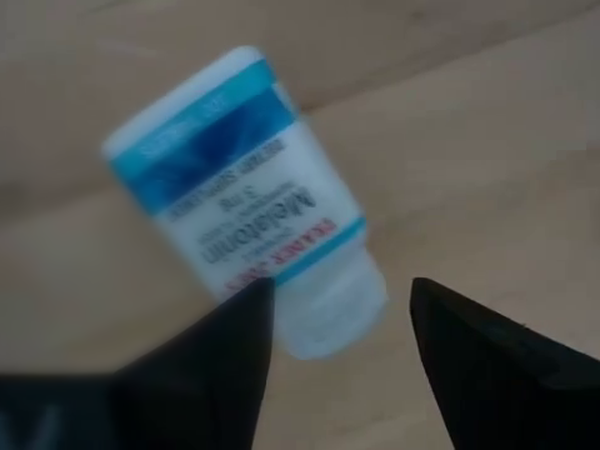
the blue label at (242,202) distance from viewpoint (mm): 109
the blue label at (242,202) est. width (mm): 49
